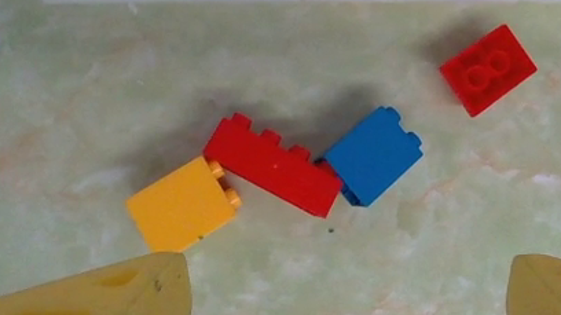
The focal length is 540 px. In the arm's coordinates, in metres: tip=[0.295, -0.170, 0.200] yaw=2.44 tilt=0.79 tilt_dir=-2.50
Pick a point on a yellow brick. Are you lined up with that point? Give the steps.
Yellow brick: at (179, 209)
Spot straight below the gripper: (266, 228)
Gap right in the picture ≈ -0.041 m
Gap up in the picture ≈ 0.008 m
Picture right, in the arm's axes = (cos(yaw), sin(yaw)) = (cos(2.44), sin(2.44)) = (-0.764, 0.645)
Picture up, in the arm's axes = (-sin(yaw), cos(yaw)) = (-0.645, -0.764)
Move = gap right * picture right + gap up * picture up = -0.041 * (-0.764, 0.645) + 0.008 * (-0.645, -0.764) = (0.026, -0.033) m
New position = tip + move = (0.295, -0.170) + (0.026, -0.033) = (0.321, -0.203) m
Length of the move = sqrt(0.026^2 + (-0.033)^2) = 0.042 m
Lined up (within 0.02 m)? 0.042 >= 0.02, so no
